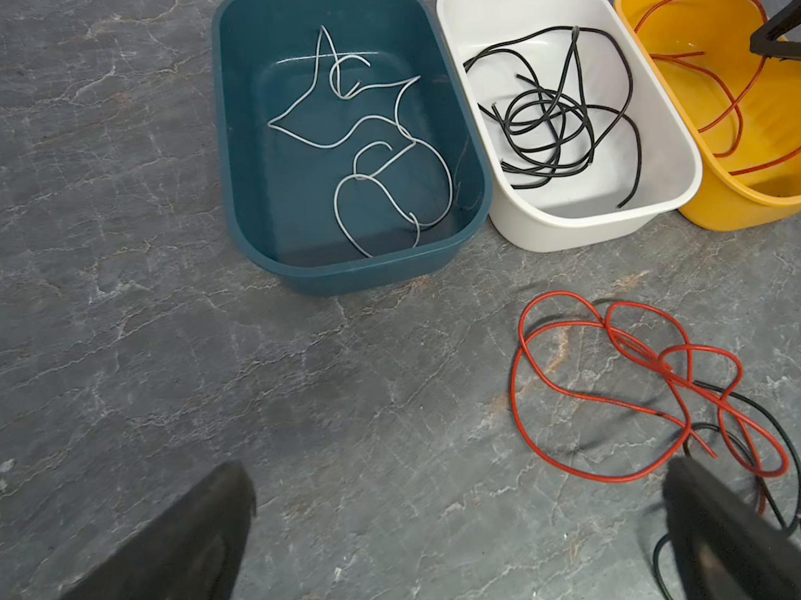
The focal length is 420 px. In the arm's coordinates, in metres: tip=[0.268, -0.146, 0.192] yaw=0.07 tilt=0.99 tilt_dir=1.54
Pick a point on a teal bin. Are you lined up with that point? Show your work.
Teal bin: pixel (279, 177)
Where the gripper would land, going straight down: (402, 498)
Offset right in the picture ≈ -0.105 m
Offset up in the picture ≈ 0.205 m
Picture right, in the arm's axes = (cos(yaw), sin(yaw)) = (cos(0.07), sin(0.07)) = (0.998, 0.070)
Picture up, in the arm's axes = (-sin(yaw), cos(yaw)) = (-0.070, 0.998)
Move = offset right · picture right + offset up · picture up = -0.105 · (0.998, 0.070) + 0.205 · (-0.070, 0.998) = (-0.119, 0.197) m
New position = tip + move = (0.268, -0.146) + (-0.119, 0.197) = (0.149, 0.051) m
Length of the move = √((-0.119)² + 0.197²) = 0.230 m
Lined up (within 0.02 m)? 0.230 ≥ 0.02, so no
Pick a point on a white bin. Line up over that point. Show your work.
White bin: pixel (493, 7)
Where the gripper would land, going straight down: (402, 498)
Offset right in the picture ≈ 0.066 m
Offset up in the picture ≈ 0.377 m
Picture right, in the arm's axes = (cos(yaw), sin(yaw)) = (cos(0.07), sin(0.07)) = (0.998, 0.070)
Picture up, in the arm's axes = (-sin(yaw), cos(yaw)) = (-0.070, 0.998)
Move = offset right · picture right + offset up · picture up = 0.066 · (0.998, 0.070) + 0.377 · (-0.070, 0.998) = (0.039, 0.381) m
New position = tip + move = (0.268, -0.146) + (0.039, 0.381) = (0.307, 0.235) m
Length of the move = √(0.039² + 0.381²) = 0.383 m
Lined up to begin with (within 0.02 m)? 0.383 ≥ 0.02, so no
